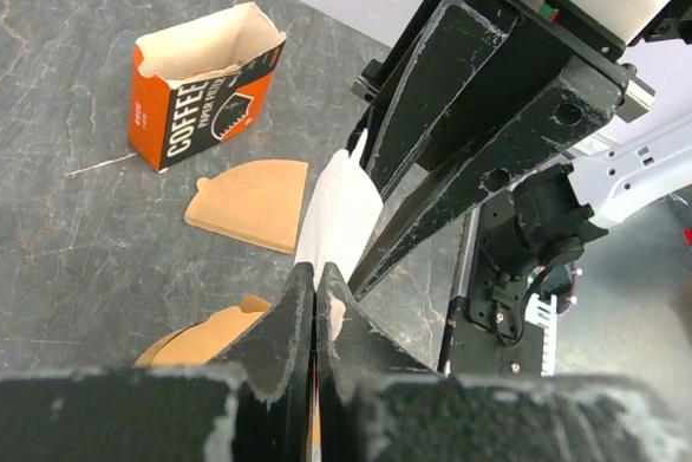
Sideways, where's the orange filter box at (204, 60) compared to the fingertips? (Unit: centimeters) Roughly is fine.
I'd say 11 centimeters left.

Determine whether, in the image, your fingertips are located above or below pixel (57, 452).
In the image, the fingertips are above pixel (57, 452).

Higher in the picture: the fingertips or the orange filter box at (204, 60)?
The orange filter box at (204, 60) is higher in the picture.

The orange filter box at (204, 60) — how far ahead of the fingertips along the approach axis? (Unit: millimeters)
356 millimeters from the fingertips.

